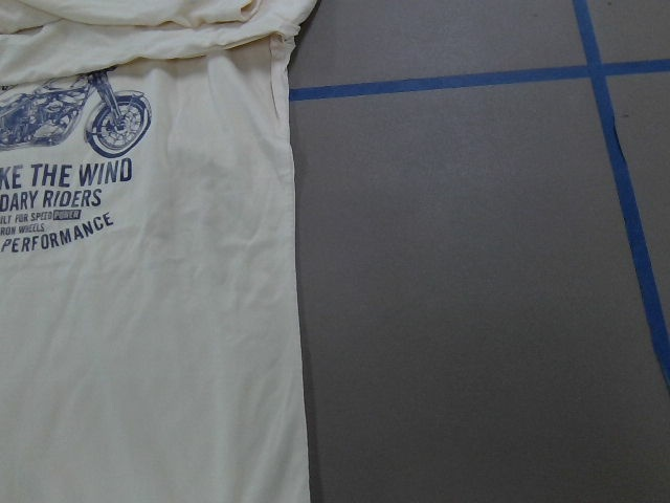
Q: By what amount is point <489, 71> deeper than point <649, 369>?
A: Approximately 6.9 cm.
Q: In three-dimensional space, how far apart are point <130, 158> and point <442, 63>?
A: Approximately 23.0 cm.
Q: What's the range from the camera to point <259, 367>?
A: Approximately 28.8 cm.
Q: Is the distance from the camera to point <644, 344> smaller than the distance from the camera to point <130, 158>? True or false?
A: True.
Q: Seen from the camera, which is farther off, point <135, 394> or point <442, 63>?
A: Point <442, 63>.
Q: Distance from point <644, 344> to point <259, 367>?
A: Approximately 22.3 cm.
